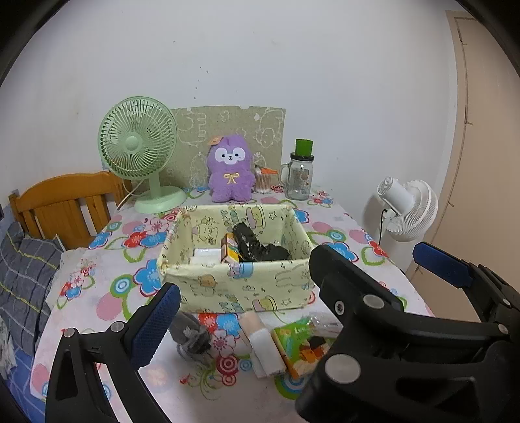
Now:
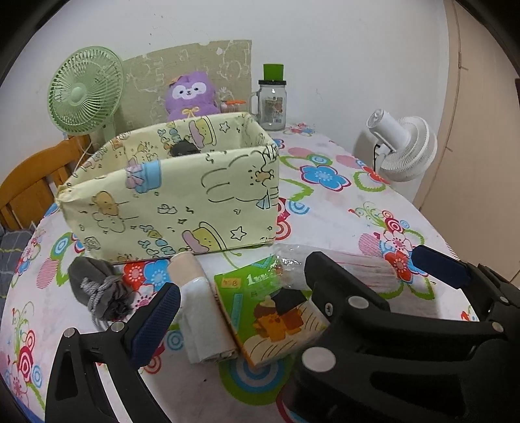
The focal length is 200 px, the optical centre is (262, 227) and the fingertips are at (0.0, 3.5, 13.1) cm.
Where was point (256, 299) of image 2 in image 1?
[299, 341]
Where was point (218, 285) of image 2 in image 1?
[277, 333]
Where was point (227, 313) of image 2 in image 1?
[283, 349]
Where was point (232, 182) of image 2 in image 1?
[292, 277]
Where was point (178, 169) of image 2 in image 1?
[264, 270]
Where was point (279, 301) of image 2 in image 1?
[311, 343]
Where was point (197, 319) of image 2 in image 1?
[263, 352]
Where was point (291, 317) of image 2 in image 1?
[318, 351]
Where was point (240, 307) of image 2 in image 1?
[291, 345]
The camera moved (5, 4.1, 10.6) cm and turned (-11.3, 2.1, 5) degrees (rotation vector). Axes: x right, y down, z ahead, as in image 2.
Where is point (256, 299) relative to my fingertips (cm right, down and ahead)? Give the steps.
In image 1: (299, 341)
Lens distortion: too large to triangulate
Depth by eye ≈ 12.6 cm
Right of the camera ≈ -0.4 cm
Down from the camera ≈ 4.8 cm
From the fingertips = (right, down, depth) − fingertips = (-0.4, 4.8, 12.6) − (0.0, 3.5, 13.1) = (-0.4, 1.3, -0.5) cm
Would closing now pinch that exact spot? maybe
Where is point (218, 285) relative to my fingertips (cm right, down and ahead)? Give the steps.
In image 1: (277, 333)
Lens distortion: too large to triangulate
Depth by eye ≈ 13.4 cm
Right of the camera ≈ -3.0 cm
Down from the camera ≈ 4.1 cm
From the fingertips = (right, down, depth) − fingertips = (-3.0, 4.1, 13.4) − (0.0, 3.5, 13.1) = (-3.0, 0.6, 0.3) cm
Would closing now pinch that exact spot? maybe
